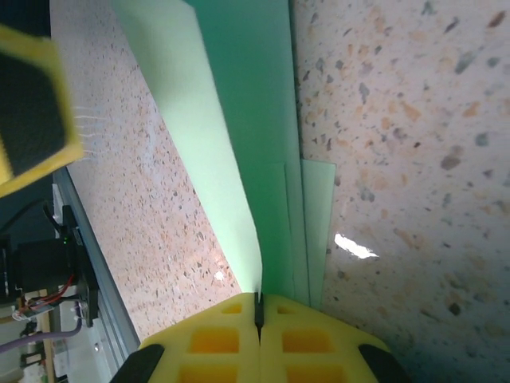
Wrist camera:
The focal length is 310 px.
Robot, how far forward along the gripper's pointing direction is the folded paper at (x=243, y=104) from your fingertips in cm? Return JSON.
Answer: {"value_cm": 2.0}
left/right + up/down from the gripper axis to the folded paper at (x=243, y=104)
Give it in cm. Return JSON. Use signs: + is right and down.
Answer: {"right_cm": -0.5, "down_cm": -5.7}
